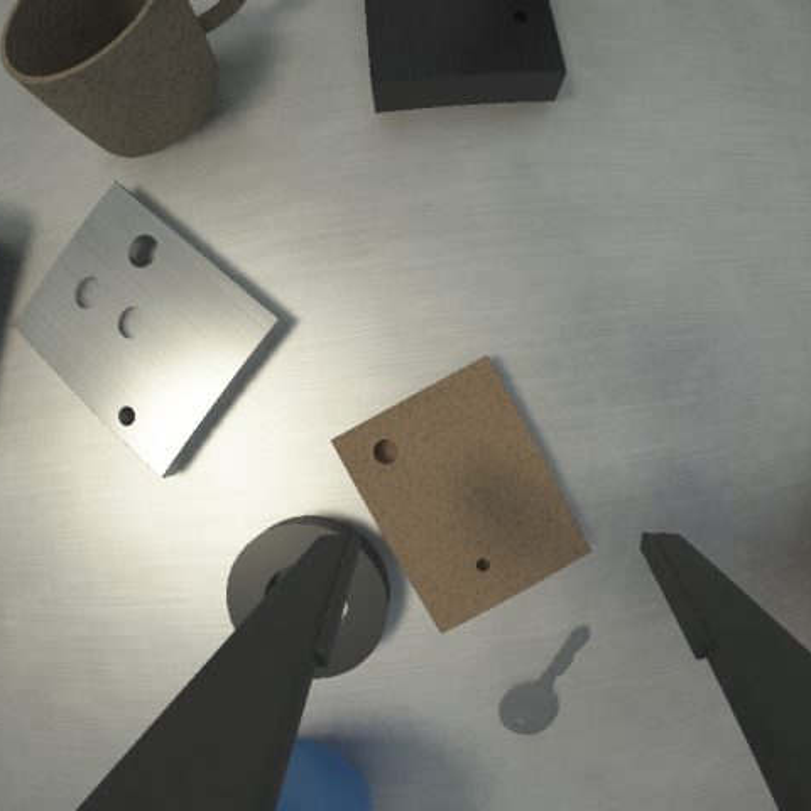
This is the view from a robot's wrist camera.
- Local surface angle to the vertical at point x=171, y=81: 1°
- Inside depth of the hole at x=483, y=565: 9 millimetres
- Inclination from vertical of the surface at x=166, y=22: 0°
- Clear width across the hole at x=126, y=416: 8 millimetres
